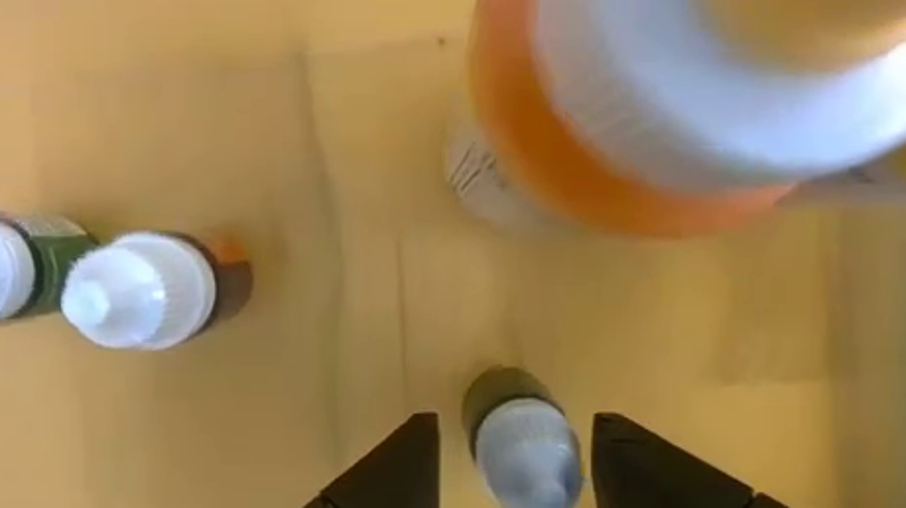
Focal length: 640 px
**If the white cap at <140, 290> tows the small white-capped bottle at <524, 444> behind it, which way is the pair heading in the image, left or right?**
left

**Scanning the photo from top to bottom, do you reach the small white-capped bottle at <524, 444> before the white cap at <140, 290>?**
no

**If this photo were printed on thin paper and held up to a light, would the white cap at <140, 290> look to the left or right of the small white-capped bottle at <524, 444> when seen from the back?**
right

